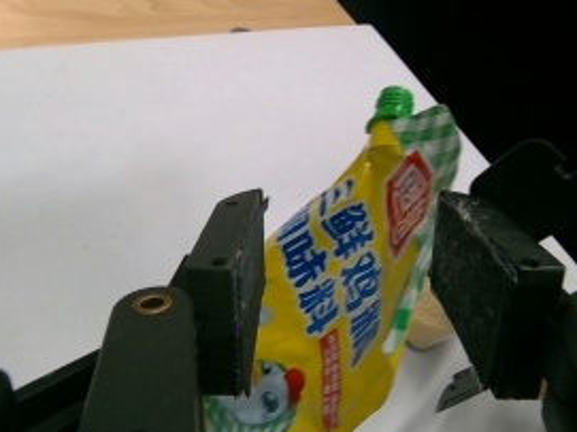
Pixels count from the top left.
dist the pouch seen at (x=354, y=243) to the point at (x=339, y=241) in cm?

0.8 cm

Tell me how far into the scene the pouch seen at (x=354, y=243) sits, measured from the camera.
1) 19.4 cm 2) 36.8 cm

1

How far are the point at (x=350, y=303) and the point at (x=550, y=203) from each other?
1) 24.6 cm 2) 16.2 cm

1

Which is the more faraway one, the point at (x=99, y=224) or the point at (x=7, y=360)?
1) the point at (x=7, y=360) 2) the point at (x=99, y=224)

2

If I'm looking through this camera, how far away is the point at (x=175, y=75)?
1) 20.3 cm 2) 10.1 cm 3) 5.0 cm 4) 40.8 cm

4

